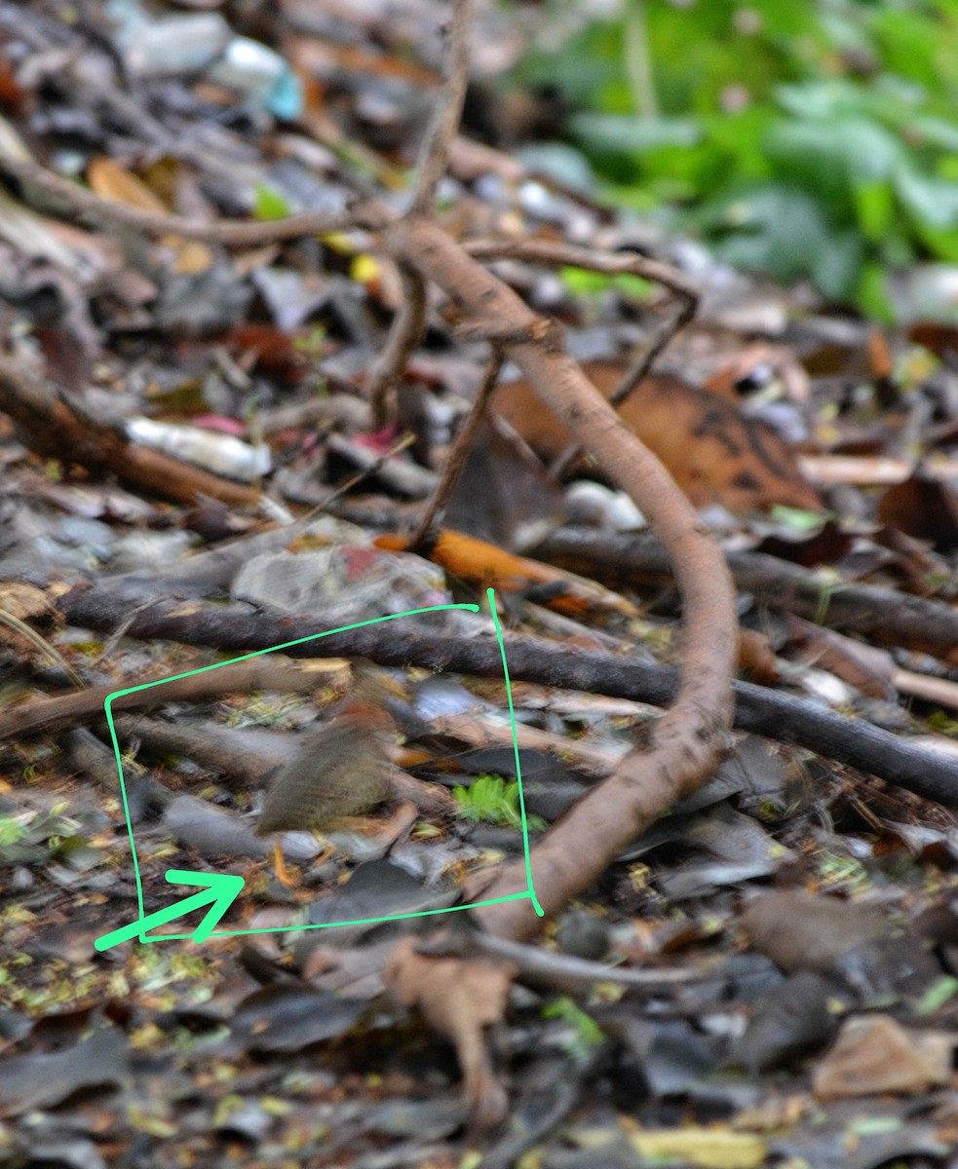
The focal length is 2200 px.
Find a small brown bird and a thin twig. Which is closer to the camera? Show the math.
Small brown bird: pixel (328, 775), depth ≈ 116.8 cm
Thin twig: pixel (606, 268), depth ≈ 144.4 cm
Depths: 116.8 < 144.4
Closer to the camera: small brown bird
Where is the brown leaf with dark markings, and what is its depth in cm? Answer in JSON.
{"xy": [679, 438], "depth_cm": 170.0}
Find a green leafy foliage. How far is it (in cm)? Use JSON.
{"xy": [492, 802], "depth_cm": 118.0}
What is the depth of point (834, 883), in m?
1.134
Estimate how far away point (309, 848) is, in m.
1.155
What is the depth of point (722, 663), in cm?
116.0
